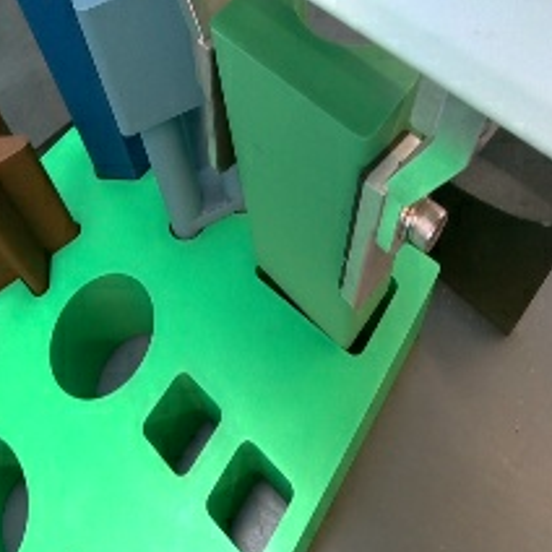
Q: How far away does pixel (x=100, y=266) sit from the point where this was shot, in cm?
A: 21.5 cm
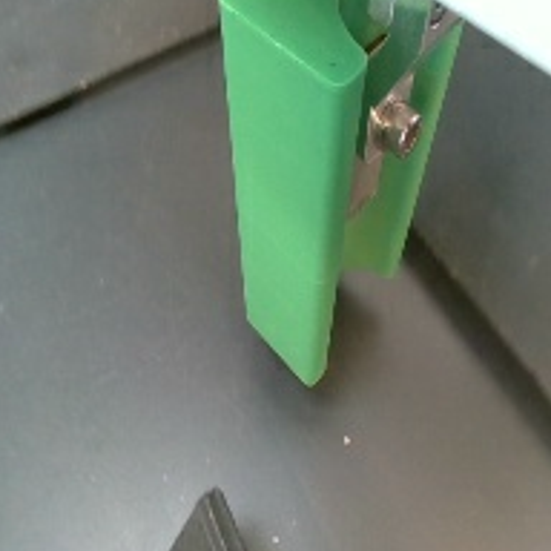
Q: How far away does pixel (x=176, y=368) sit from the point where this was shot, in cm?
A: 18.9 cm
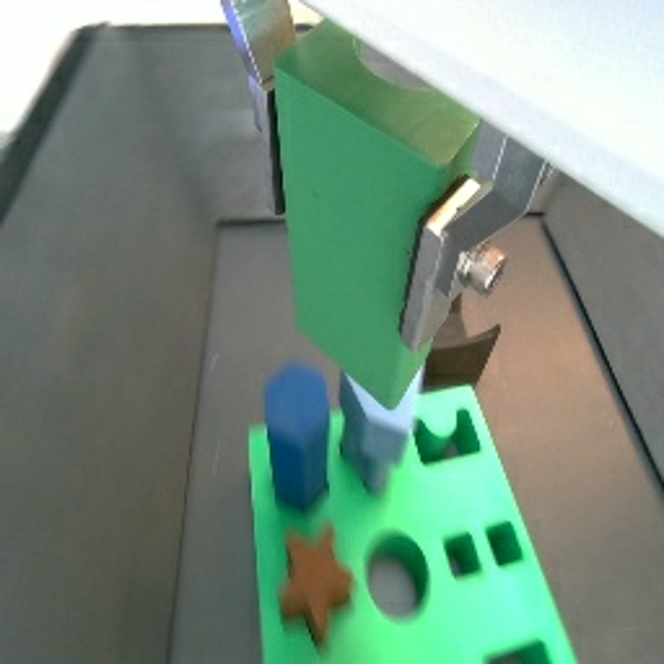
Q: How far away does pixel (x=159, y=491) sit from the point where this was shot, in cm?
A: 37.6 cm
